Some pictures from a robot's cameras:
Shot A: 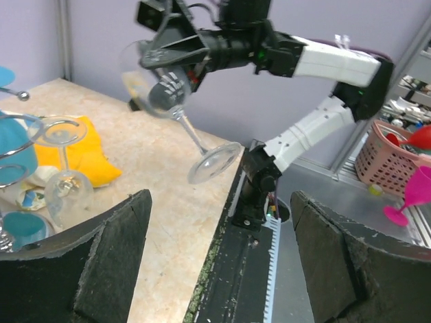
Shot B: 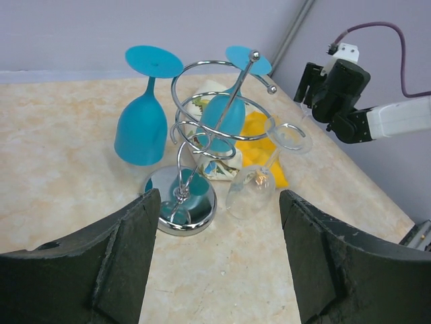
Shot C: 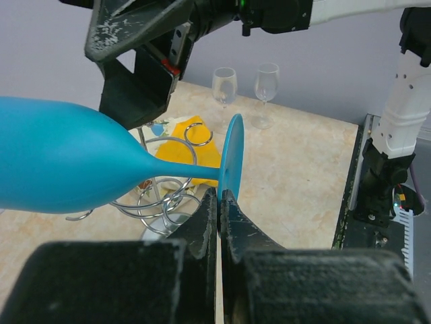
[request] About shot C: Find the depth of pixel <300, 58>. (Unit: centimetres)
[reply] 79.6
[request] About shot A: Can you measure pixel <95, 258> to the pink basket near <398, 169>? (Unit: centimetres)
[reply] 94.6
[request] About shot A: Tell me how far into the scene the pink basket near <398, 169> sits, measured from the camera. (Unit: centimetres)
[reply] 81.3
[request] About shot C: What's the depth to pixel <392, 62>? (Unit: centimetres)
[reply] 69.3
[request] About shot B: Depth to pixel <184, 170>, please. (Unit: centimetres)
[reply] 52.9
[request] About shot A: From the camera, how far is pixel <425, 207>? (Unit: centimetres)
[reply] 87.8
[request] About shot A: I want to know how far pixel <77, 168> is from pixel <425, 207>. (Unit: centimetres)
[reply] 105.2
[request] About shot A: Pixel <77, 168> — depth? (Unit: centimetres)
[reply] 56.3
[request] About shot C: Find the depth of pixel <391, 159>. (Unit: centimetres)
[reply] 49.1
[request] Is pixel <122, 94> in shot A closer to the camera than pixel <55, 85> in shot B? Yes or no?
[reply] no
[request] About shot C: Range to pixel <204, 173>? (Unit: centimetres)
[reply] 16.1
